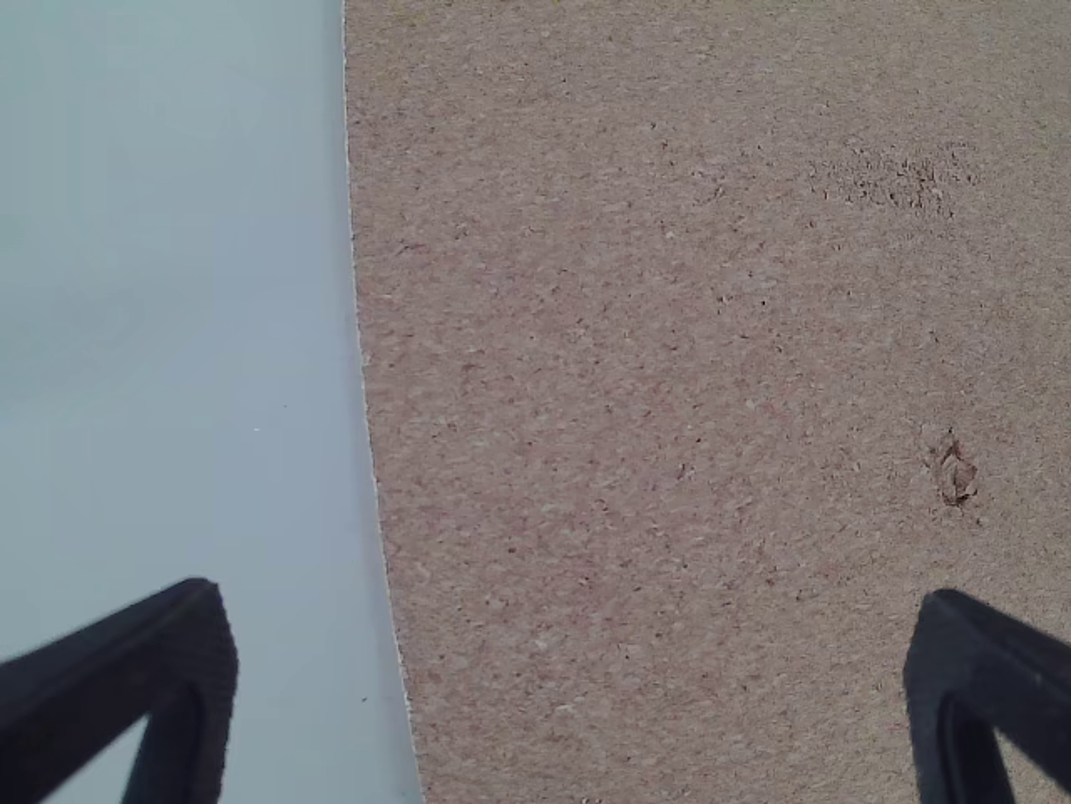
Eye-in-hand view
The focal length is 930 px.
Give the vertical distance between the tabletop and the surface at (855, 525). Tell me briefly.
It's 0.0 in up.
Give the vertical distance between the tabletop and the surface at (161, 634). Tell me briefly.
It's 3.6 in up.
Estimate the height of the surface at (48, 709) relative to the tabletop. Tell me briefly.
It's 4.4 in up.
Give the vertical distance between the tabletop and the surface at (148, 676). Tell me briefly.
Its height is 3.7 in.
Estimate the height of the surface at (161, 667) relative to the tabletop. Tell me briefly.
Its height is 3.6 in.
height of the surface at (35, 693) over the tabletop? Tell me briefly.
It's 4.4 in up.
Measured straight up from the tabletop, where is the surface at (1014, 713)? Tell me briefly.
Its height is 4.1 in.
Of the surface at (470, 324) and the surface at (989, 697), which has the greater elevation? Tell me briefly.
It's the surface at (989, 697).
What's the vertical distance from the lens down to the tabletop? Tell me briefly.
It's 6.9 in up.
